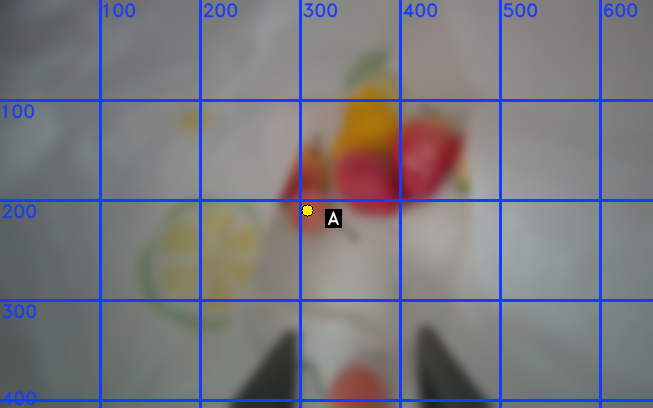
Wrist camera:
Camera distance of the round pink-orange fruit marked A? approximately 210 mm
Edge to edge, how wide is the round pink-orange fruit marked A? approximately 39 mm
